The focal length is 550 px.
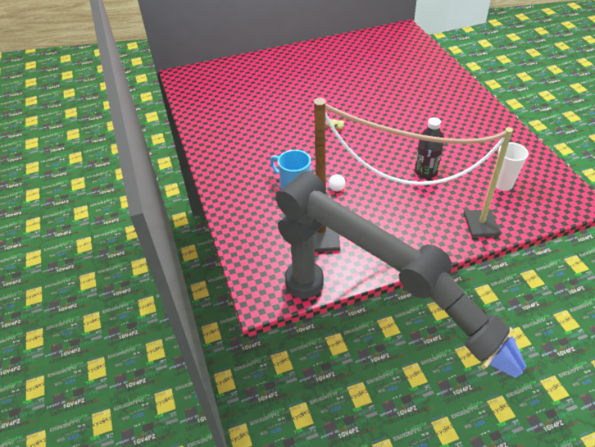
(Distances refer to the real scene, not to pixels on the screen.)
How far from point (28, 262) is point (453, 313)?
191.3 centimetres

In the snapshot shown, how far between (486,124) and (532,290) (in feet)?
2.566

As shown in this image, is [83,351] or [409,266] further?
[83,351]

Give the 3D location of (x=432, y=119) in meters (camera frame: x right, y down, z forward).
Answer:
(0.339, -0.262, 1.374)

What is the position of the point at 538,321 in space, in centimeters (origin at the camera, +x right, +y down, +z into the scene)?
(87.1, 35.6, 197.2)

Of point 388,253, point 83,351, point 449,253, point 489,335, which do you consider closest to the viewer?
point 489,335

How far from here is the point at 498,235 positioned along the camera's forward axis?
1310 mm

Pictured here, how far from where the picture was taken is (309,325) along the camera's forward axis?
200.4 centimetres

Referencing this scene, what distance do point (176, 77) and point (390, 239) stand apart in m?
1.183

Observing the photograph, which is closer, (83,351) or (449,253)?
(449,253)

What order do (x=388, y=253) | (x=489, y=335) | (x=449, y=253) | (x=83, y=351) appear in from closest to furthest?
(x=489, y=335) < (x=388, y=253) < (x=449, y=253) < (x=83, y=351)

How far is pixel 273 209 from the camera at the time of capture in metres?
1.408

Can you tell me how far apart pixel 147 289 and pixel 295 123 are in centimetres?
94.2

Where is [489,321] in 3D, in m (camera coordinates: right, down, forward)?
(0.327, 0.166, 0.927)

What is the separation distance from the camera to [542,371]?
1.838 m

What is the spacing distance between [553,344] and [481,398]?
0.351 metres

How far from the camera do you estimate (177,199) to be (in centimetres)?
249.0

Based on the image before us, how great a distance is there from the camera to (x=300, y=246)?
1.079 metres

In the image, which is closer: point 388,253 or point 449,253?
point 388,253

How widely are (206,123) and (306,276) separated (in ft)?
2.336

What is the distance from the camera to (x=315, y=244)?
1.301 meters

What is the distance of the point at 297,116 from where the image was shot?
1.680 m

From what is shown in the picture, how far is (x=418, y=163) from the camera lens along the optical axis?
144.8 centimetres
